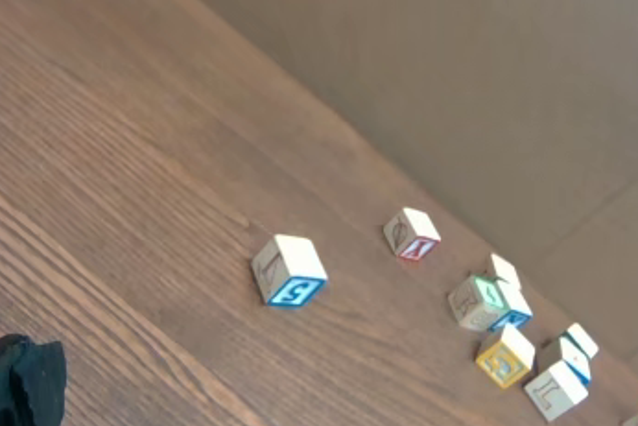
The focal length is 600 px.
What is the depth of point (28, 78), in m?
0.371
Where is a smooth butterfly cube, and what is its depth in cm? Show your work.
Location: (508, 351)
Edge pixels: (488, 337), (524, 374)
Size in pixels = √((524 - 488)² + (374 - 337)²) = 52 px
True size ≈ 3.6 cm
Depth = focal length · true size / size in pixels = 600 · 3.6 / 52 = 41.5 cm
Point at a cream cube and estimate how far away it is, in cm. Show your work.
Location: (286, 266)
Edge pixels: (273, 236), (302, 304)
Size in pixels = √((302 - 273)² + (304 - 236)²) = 74 px
True size ≈ 4.5 cm
Depth = focal length · true size / size in pixels = 600 · 4.5 / 74 = 36.5 cm
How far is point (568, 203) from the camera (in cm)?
62.1
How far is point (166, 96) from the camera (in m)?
0.454
